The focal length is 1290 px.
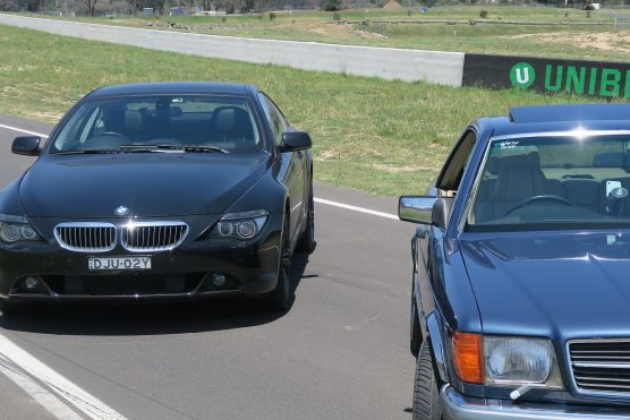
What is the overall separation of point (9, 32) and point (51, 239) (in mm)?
54729

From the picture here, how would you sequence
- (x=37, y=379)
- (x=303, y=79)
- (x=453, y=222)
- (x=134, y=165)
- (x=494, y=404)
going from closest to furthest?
(x=494, y=404) → (x=453, y=222) → (x=37, y=379) → (x=134, y=165) → (x=303, y=79)

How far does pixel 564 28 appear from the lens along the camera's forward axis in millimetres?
74988

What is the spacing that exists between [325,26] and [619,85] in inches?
2221

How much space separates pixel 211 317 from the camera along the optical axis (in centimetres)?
889

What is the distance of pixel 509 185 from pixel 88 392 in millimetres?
2545

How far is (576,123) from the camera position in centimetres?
642

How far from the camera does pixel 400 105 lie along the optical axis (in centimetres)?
2551

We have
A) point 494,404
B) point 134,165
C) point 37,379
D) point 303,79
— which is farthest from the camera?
point 303,79

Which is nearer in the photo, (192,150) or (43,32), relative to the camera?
(192,150)

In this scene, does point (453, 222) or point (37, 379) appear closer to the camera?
point (453, 222)

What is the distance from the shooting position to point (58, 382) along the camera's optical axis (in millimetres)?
7204

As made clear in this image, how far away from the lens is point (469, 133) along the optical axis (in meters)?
7.13

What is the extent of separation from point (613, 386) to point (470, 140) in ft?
9.27

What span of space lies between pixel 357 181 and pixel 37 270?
8.56 m

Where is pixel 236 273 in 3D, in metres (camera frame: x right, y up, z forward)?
(-0.50, -0.41, 8.33)

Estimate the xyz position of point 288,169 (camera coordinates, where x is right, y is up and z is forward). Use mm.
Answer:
(-198, 305, 9750)

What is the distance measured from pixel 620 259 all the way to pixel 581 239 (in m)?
0.40

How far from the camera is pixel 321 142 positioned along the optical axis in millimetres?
22060

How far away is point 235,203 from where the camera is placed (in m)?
8.50

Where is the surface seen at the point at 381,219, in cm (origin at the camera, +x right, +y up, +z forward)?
(68, -9, 1317)

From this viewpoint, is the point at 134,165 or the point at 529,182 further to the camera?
the point at 134,165

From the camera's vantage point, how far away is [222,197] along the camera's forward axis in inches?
335
